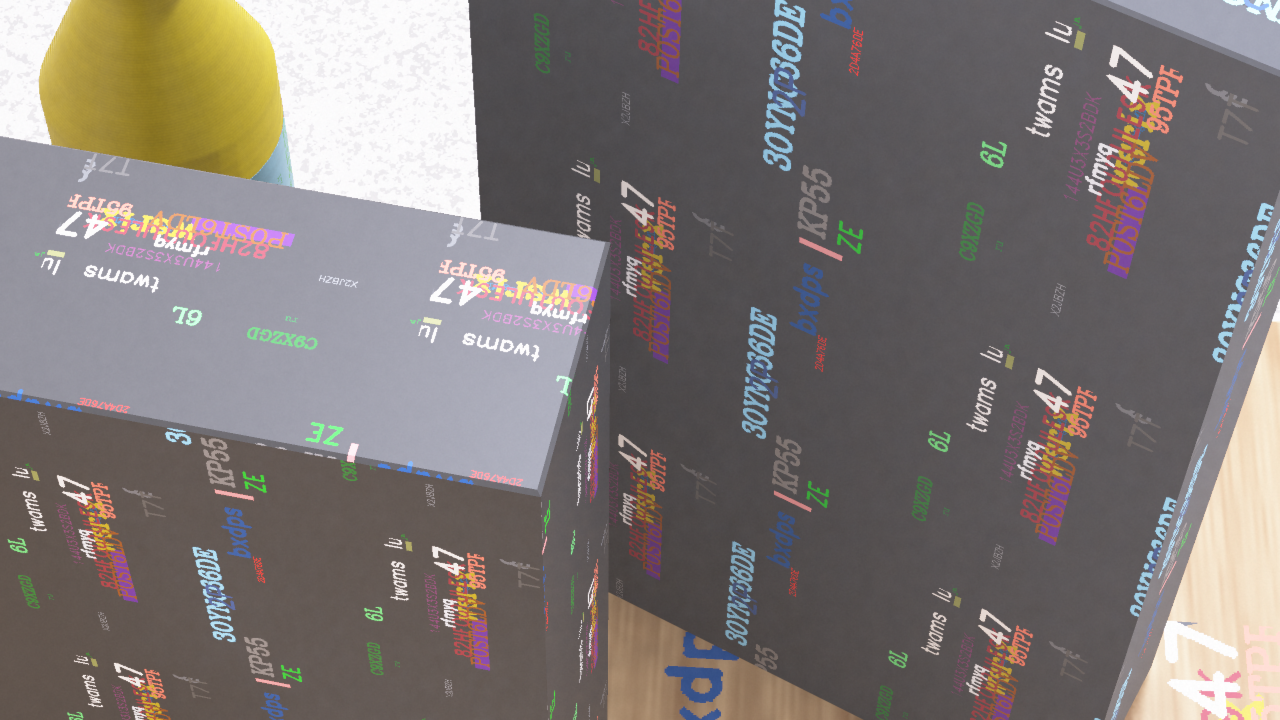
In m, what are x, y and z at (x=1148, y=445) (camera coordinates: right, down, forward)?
(0.111, 0.019, 0.584)

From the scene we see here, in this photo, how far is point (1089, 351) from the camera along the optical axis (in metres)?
0.570

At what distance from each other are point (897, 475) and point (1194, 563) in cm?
16.8

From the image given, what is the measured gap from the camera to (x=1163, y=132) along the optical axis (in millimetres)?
509

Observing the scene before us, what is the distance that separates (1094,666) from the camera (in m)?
0.662

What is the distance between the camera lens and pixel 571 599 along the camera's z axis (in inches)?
19.96

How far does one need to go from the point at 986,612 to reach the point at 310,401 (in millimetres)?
268

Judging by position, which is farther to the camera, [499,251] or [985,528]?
[985,528]

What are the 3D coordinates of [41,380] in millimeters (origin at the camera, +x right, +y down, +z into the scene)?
(-101, 3, 451)

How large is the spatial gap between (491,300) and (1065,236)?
14.1 centimetres

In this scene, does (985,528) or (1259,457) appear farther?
(1259,457)

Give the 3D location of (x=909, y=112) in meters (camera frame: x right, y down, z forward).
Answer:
(0.055, -0.050, 0.543)

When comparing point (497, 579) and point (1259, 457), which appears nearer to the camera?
point (497, 579)

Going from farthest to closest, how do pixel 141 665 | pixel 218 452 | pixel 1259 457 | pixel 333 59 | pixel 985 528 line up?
pixel 333 59, pixel 1259 457, pixel 985 528, pixel 141 665, pixel 218 452

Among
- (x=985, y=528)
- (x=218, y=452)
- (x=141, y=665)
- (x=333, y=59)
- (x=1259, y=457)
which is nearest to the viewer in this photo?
(x=218, y=452)

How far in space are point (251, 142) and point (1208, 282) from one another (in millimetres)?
273

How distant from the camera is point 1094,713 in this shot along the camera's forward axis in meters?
0.679

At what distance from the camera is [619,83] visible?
58.6cm

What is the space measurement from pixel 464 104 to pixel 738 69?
48.73 inches

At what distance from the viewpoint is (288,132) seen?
1770 mm

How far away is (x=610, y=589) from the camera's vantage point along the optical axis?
0.765 m

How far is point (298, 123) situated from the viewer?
1.775m

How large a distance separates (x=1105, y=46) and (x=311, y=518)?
6.75 inches
